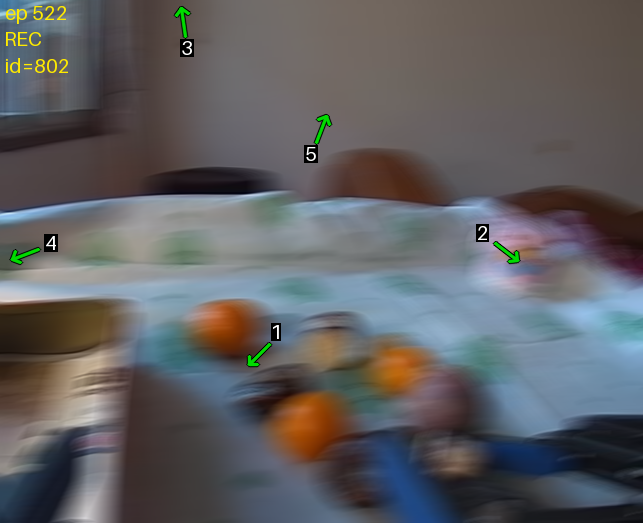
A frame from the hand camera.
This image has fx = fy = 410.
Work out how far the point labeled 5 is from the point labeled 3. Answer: Approx. 117.1 cm.
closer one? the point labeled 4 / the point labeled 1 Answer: The point labeled 1.
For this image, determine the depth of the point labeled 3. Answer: Approx. 215.9 cm.
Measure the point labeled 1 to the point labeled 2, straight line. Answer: Approx. 36.0 cm.
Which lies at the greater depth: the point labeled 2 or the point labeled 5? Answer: The point labeled 5.
